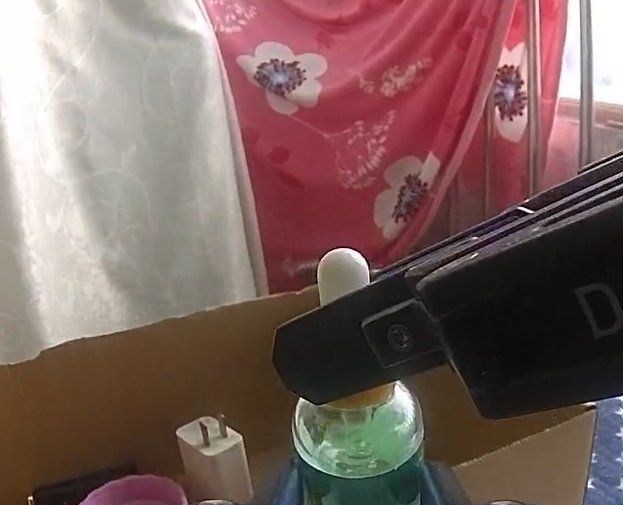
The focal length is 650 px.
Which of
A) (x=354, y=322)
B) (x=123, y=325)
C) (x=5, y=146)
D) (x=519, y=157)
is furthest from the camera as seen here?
(x=519, y=157)

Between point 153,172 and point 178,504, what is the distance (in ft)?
2.966

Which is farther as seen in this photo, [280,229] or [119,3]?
[280,229]

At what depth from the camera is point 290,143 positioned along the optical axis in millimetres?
1572

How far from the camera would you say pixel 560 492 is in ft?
0.851

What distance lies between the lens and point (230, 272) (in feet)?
4.358

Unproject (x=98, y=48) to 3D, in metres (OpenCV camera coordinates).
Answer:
(-0.382, -0.370, 1.099)

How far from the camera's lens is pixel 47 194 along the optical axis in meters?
1.037

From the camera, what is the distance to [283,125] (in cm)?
157.6

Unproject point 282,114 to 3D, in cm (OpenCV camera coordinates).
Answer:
(-7.3, -33.4, 157.6)

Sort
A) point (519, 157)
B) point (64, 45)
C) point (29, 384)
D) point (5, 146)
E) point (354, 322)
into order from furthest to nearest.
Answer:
1. point (519, 157)
2. point (64, 45)
3. point (5, 146)
4. point (29, 384)
5. point (354, 322)

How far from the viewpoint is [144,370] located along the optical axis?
404mm

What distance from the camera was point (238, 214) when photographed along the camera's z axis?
4.368ft

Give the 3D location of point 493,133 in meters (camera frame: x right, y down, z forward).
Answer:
(0.408, -0.278, 1.451)

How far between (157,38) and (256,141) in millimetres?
486

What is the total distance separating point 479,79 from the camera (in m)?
1.309

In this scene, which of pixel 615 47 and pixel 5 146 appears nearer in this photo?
pixel 5 146

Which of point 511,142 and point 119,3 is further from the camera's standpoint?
point 511,142

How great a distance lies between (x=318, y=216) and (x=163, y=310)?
0.472 metres

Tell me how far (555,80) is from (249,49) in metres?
0.747

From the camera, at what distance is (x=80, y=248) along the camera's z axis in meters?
1.120

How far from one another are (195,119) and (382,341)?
117.3cm
